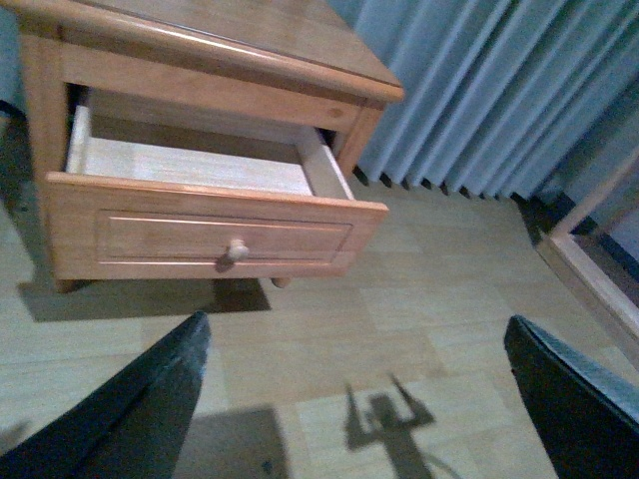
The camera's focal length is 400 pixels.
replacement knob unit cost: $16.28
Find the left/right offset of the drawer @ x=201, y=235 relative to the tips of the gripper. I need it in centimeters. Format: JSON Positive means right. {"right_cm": -14.0}
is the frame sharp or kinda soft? It's a bit soft and low-res, with fine detail smeared.
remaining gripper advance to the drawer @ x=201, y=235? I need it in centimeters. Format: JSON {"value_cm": 31.5}
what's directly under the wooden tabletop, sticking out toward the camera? a pulled-out wooden drawer
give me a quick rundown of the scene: A wooden piece of furniture with its drawer pulled out stands on a pale wood-look floor. Bluish curtains hang behind it, and there's a framed edge on the right. Dark gripper fingers poke in at the bottom corners.
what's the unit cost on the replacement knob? $16.28
